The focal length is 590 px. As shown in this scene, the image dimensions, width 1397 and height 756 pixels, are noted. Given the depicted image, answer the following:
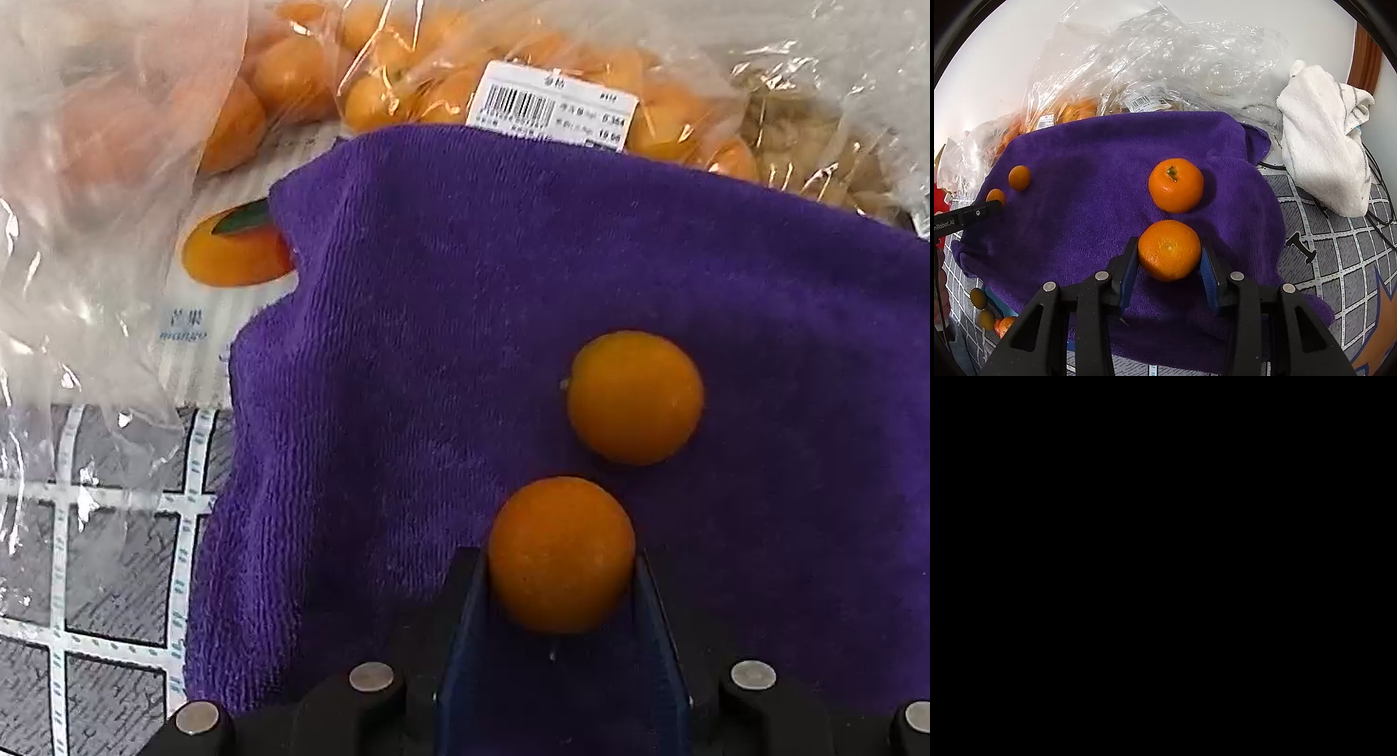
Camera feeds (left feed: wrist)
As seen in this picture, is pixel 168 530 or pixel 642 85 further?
pixel 642 85

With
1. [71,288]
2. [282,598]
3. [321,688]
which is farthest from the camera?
[71,288]

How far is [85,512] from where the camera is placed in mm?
132

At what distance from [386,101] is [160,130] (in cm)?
8.3

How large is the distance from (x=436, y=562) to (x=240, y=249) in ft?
0.398

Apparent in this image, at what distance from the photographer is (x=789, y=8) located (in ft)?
0.641

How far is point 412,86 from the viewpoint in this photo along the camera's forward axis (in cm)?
19.8

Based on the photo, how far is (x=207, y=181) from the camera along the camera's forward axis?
0.204 meters

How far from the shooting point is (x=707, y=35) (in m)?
0.206

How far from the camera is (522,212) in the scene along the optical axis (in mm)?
166

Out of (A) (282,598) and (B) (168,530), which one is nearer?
(A) (282,598)

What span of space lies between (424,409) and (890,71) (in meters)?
0.261

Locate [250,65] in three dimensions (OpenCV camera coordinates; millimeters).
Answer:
(-88, -122, 196)

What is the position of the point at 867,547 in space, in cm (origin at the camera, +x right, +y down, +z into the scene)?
(12.1, 5.1, 14.2)

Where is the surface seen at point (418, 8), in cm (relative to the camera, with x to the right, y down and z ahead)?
(-2.3, -14.0, 19.0)

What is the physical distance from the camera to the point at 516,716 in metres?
0.116

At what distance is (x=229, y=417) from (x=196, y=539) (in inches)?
1.33

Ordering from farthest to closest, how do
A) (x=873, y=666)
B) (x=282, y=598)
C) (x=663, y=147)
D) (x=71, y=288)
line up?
(x=663, y=147) > (x=71, y=288) > (x=873, y=666) > (x=282, y=598)

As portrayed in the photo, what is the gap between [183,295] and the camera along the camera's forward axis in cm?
17.2

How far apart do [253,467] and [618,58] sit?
197 millimetres

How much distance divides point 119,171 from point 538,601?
0.557 ft

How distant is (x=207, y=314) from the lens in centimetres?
17.0

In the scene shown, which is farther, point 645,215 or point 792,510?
point 645,215
